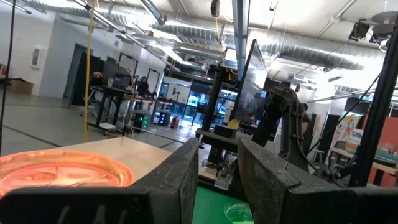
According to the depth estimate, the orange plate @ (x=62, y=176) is 10.1 in from the camera.
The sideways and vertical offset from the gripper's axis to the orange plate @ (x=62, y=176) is 7.4 in left and 4.2 in down.
